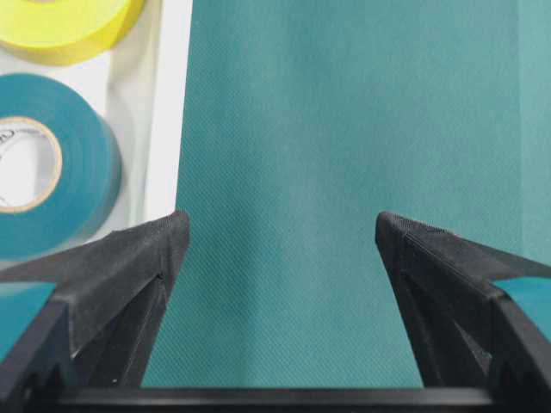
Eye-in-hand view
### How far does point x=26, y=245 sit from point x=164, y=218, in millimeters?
About 81 millimeters.

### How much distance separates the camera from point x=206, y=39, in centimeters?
About 23.7 centimeters.

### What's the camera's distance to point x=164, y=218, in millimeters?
About 153 millimeters.

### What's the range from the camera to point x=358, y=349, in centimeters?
About 21.6 centimeters.

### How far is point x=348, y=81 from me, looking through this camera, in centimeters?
About 23.4 centimeters.

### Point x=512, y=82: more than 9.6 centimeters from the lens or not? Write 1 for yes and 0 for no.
1

